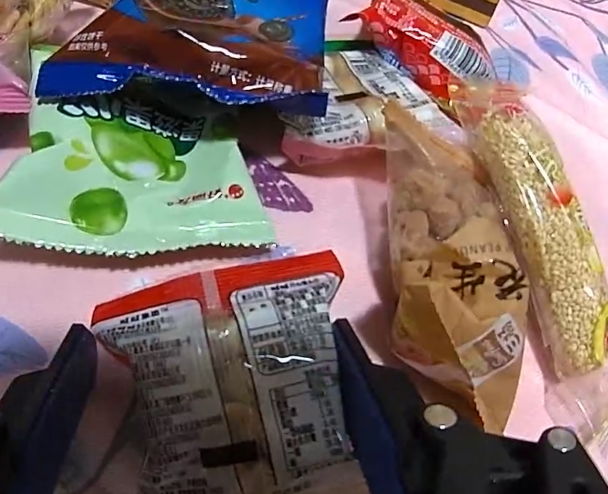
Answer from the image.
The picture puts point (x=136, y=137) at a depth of 5.2 in.
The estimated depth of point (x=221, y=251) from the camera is 5.4 in.
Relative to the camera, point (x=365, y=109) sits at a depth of 5.8 in.
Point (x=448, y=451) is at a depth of 2.8 in.
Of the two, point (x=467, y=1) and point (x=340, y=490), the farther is point (x=467, y=1).
